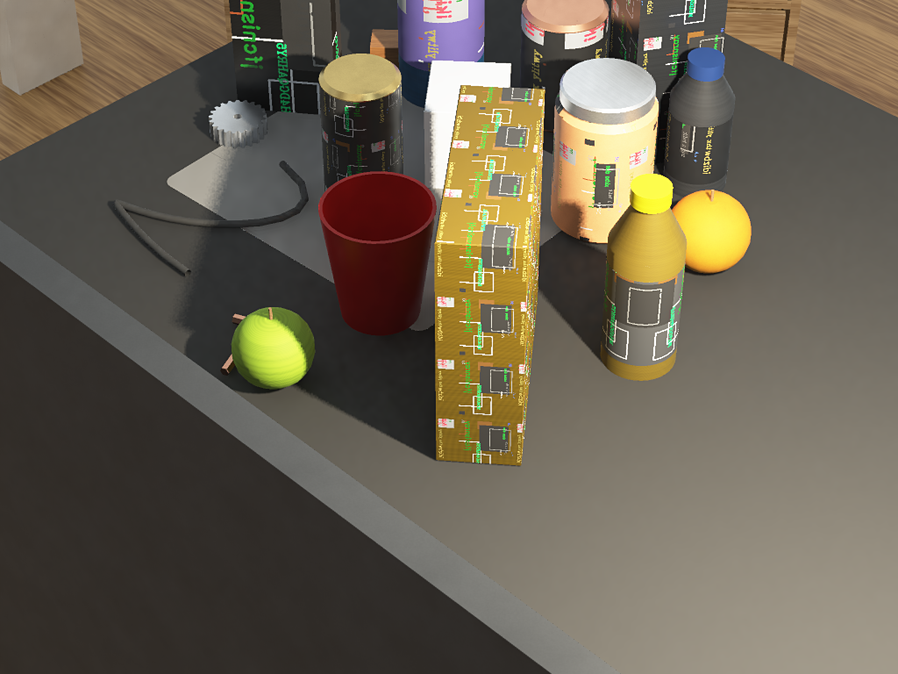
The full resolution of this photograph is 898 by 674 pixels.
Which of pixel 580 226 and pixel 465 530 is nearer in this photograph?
pixel 465 530

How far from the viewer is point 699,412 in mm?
1477

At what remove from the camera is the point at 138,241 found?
1630 millimetres

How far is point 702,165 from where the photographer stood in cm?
164.8

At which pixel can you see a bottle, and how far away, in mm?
[644,283], 1441 mm

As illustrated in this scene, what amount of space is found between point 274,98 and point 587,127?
0.336 m

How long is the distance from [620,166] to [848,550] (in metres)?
0.370

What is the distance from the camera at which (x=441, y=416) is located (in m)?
1.409

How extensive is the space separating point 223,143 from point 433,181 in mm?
194

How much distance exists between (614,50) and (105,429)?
0.791 m

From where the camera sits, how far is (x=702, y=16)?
161.9 cm

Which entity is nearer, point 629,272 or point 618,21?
point 629,272

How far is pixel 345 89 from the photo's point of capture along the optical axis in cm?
157.8

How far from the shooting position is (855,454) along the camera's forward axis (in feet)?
4.737

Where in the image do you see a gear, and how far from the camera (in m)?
[238, 124], 1.725 m

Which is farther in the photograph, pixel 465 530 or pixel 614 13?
pixel 614 13

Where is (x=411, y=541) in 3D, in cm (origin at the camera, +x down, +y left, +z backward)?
(9.0, 1.6, -87.4)

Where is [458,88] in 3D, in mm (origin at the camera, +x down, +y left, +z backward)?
(-206, -8, -1655)

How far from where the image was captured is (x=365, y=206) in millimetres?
1543
